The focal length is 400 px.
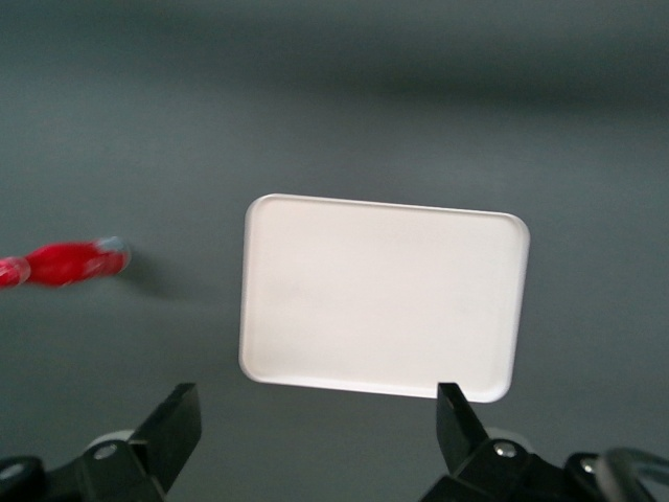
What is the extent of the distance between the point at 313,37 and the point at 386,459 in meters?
0.613

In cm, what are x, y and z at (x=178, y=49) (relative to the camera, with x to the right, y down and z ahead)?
(-22.3, -28.0, 55.3)

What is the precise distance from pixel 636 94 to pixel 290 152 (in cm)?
47.6

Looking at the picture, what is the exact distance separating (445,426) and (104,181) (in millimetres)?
602

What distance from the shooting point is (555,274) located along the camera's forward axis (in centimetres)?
56.3

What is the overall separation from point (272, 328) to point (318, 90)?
341 millimetres

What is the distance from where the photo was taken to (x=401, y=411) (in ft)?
1.926

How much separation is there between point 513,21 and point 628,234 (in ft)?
1.092

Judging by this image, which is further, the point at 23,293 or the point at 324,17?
the point at 23,293

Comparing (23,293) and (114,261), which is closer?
(114,261)

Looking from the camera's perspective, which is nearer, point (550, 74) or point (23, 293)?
point (550, 74)

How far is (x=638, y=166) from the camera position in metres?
0.548

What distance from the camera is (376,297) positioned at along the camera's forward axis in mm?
573

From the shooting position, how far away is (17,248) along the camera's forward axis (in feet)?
1.922

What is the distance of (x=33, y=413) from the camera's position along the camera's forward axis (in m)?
0.606

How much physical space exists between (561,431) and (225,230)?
1.865 ft

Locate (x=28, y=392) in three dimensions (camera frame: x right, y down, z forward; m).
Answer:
(-0.470, 0.214, 0.604)

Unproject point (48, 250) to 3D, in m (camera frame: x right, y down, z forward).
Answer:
(-0.330, -0.001, 0.453)

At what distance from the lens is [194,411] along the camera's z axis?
144 millimetres

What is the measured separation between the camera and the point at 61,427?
0.607m

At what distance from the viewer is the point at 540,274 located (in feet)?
1.850
